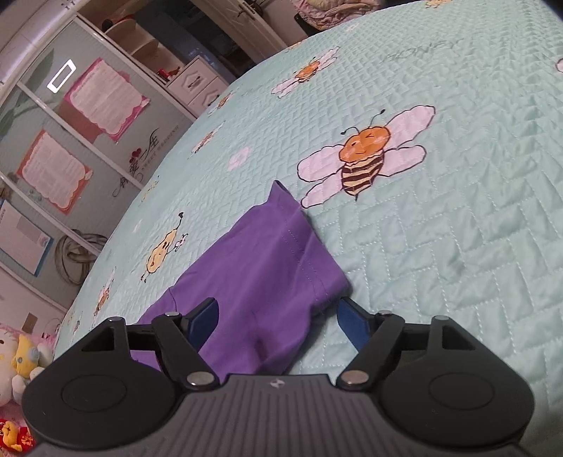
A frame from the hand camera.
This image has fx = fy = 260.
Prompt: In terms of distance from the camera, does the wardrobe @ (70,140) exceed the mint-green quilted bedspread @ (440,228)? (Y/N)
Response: Y

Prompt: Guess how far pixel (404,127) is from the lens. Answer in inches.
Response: 7.9 inches

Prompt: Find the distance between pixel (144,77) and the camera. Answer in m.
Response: 1.561 meters

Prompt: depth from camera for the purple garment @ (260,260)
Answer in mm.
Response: 201 millimeters

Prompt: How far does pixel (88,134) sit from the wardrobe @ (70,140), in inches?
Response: 6.5 inches

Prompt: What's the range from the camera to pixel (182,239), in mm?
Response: 393 millimeters

